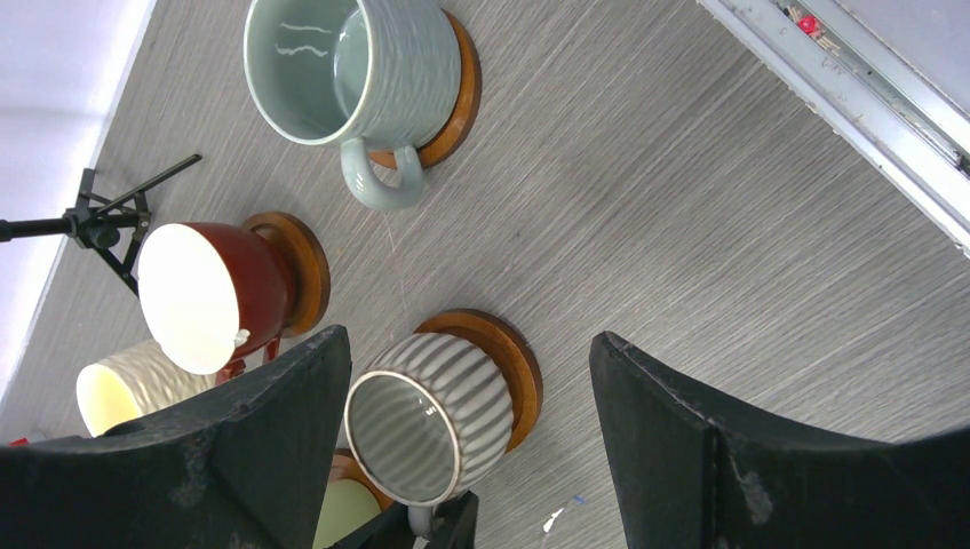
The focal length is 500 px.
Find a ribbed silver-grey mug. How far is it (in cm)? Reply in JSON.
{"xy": [446, 412], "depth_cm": 27.0}
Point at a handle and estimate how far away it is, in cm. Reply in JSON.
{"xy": [382, 197], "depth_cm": 27.7}
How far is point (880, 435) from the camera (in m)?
0.26
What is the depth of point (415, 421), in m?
0.34
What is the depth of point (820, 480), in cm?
5.1
